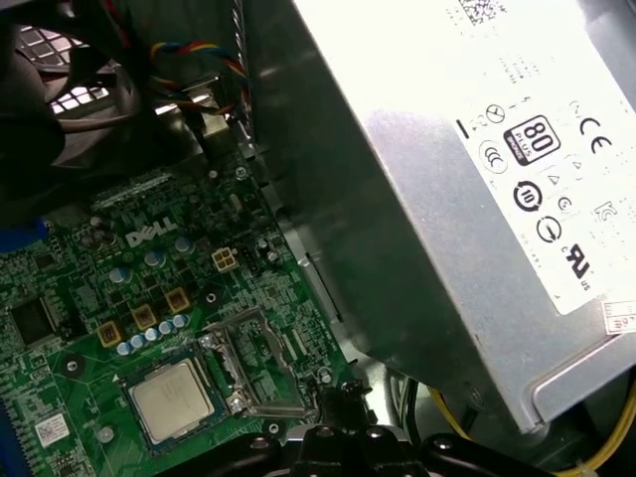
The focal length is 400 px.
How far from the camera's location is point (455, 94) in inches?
3.37

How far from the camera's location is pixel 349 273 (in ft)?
0.513

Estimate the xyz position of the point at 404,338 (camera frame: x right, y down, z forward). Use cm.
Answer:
(2.8, 3.0, 12.4)

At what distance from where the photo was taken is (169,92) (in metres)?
0.173

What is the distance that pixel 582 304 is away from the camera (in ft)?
0.269

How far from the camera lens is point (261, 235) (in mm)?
219

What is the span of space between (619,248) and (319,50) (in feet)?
0.257

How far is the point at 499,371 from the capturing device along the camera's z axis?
0.078m

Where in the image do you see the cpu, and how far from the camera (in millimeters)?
(170,398), 194 millimeters

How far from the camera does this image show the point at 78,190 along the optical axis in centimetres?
16.2

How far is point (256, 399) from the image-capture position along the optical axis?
0.669ft

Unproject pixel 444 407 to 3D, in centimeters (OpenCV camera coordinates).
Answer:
(6.1, 7.8, 18.5)

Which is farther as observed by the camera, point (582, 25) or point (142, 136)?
point (142, 136)

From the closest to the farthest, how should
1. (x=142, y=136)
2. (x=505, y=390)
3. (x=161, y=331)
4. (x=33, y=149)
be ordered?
(x=505, y=390) → (x=33, y=149) → (x=142, y=136) → (x=161, y=331)

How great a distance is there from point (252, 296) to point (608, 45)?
17.6 centimetres

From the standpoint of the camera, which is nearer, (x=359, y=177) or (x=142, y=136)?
(x=359, y=177)

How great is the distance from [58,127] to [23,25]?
43 millimetres

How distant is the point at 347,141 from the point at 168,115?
131 mm
